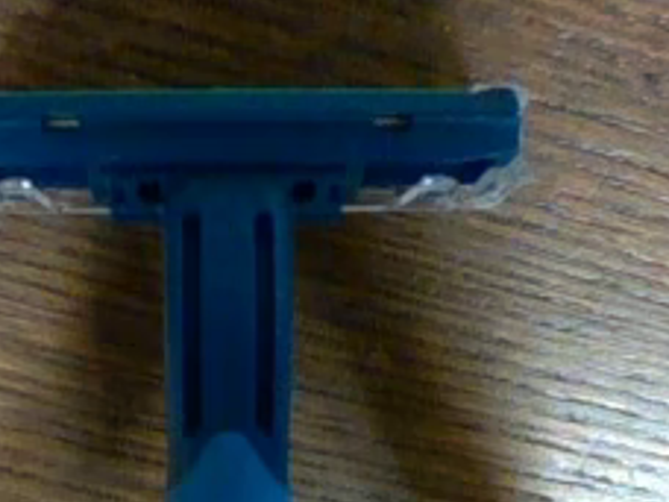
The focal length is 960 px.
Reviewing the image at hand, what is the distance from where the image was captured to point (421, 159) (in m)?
0.068

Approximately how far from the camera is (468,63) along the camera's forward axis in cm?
7.8

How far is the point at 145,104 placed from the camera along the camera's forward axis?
6.6cm

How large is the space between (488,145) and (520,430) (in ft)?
0.107

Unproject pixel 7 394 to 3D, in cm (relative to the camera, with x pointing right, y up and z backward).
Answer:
(-2.9, -1.3, -8.3)

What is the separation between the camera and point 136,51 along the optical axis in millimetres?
74

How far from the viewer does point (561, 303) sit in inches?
3.37

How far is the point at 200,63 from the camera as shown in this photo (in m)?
0.075

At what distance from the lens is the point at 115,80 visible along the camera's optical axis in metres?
0.075

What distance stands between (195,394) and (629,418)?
4.4 centimetres

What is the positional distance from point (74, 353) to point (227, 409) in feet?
0.069

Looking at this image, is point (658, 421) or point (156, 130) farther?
point (658, 421)

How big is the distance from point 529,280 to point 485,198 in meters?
0.012

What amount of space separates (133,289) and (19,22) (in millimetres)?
23

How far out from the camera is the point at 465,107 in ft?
0.224

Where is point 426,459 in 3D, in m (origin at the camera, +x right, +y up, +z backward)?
(0.009, -0.020, -0.090)

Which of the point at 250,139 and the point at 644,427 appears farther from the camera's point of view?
the point at 644,427

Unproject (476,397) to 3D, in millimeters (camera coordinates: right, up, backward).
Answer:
(13, -13, -88)

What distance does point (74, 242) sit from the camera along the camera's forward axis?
7.9 cm

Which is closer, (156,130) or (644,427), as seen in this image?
(156,130)
